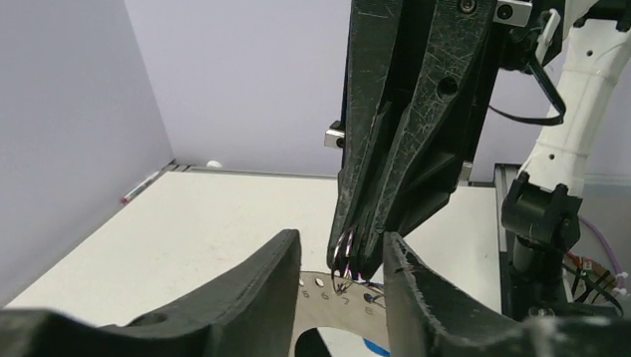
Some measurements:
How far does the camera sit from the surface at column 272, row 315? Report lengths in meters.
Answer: approx. 0.105 m
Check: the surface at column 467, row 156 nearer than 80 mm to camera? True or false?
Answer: false
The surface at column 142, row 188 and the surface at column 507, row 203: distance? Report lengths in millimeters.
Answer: approx. 767 mm
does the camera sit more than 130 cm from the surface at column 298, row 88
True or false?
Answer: false
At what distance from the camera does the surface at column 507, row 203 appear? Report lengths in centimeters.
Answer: approx. 50.8 cm
